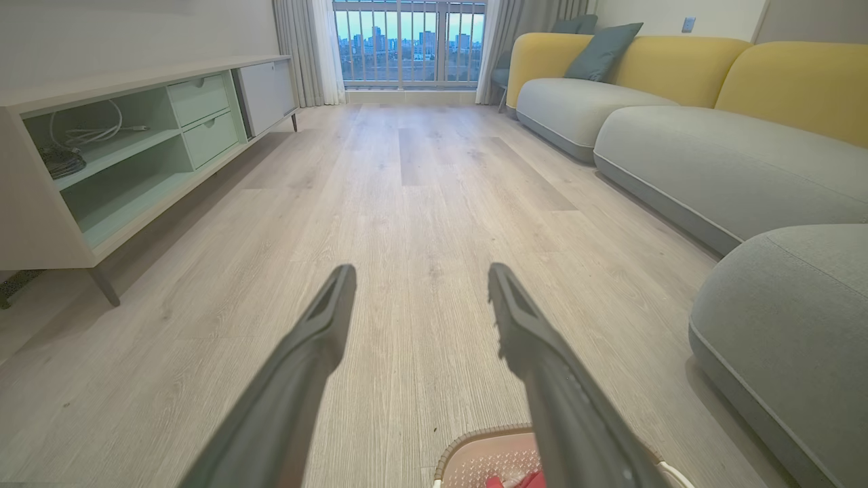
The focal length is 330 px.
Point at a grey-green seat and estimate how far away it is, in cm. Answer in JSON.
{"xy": [778, 316], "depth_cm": 49.7}
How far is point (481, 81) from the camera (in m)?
3.673
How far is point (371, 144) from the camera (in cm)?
226.0
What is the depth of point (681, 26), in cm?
225.9
